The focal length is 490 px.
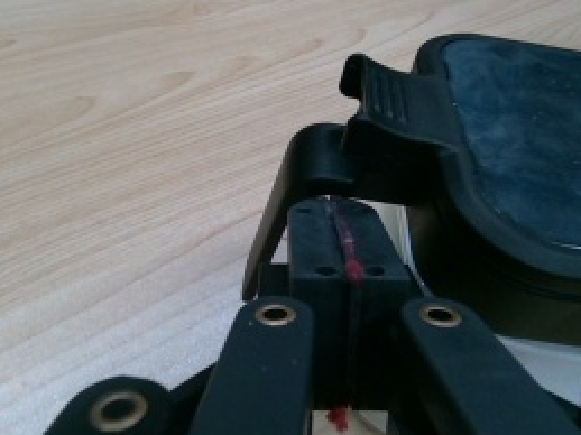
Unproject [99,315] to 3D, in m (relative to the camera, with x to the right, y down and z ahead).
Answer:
(-0.060, 0.031, 0.152)

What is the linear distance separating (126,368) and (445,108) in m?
0.112

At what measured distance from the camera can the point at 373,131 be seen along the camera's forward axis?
0.081m

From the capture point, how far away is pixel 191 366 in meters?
0.145

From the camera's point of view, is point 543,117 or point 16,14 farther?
point 16,14

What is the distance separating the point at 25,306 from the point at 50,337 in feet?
0.048

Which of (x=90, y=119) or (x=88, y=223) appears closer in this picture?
(x=88, y=223)

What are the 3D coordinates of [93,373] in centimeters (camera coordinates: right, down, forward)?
(-5.7, 4.5, 13.9)

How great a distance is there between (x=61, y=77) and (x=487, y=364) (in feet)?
0.752

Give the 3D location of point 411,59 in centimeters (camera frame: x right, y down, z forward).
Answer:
(7.0, -9.2, 28.3)

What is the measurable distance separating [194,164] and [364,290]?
0.140 m

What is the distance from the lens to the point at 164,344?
5.85 inches

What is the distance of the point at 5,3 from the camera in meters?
0.263

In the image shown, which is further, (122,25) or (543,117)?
(122,25)

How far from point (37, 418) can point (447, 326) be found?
0.116 m

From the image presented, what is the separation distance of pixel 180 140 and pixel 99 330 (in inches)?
3.63

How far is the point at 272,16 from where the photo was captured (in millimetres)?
293

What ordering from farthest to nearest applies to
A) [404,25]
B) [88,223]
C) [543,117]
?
[404,25] → [88,223] → [543,117]

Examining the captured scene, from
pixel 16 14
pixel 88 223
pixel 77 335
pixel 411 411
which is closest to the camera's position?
pixel 411 411

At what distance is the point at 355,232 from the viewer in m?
0.086

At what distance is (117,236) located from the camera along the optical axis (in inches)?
6.77

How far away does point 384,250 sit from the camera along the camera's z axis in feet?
0.269

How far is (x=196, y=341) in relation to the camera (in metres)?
0.150
